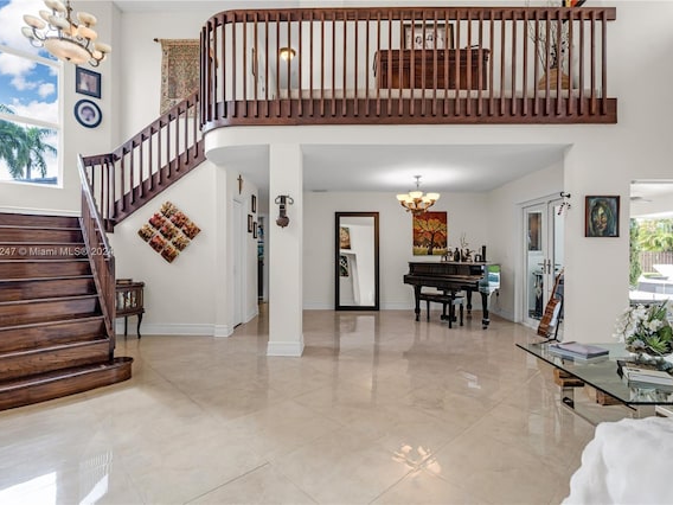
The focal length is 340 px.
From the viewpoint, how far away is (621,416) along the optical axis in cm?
243

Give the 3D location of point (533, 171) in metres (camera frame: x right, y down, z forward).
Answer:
(2.84, -1.17, 4.90)

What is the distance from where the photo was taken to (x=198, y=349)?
418 centimetres

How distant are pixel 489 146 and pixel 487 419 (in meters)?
2.70

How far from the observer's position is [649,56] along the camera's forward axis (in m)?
3.49

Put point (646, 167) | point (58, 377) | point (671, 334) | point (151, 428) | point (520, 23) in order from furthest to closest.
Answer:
1. point (520, 23)
2. point (646, 167)
3. point (58, 377)
4. point (151, 428)
5. point (671, 334)

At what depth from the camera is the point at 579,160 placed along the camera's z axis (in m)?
3.53

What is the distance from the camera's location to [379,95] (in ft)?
12.1

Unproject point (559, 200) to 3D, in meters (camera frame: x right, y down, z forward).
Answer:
(3.05, -0.70, 4.65)

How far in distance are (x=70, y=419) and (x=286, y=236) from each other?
7.59 ft

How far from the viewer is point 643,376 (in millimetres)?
1717

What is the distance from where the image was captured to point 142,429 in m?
2.28

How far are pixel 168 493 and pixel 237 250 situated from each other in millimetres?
3967

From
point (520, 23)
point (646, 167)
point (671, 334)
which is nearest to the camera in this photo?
point (671, 334)

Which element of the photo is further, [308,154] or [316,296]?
[316,296]

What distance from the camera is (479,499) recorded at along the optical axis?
1623mm

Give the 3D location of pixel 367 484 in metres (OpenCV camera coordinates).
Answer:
(0.16, 1.17, 1.74)

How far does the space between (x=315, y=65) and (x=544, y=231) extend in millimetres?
4096

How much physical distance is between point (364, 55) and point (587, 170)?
3.14m

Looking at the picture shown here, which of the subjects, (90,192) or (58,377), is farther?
(90,192)

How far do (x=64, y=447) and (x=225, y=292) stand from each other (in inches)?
110

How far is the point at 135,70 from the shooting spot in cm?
600
